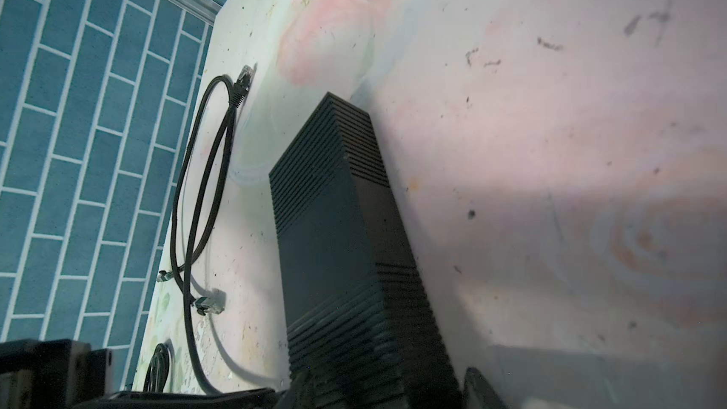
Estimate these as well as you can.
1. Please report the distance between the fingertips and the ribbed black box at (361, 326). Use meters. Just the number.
0.019
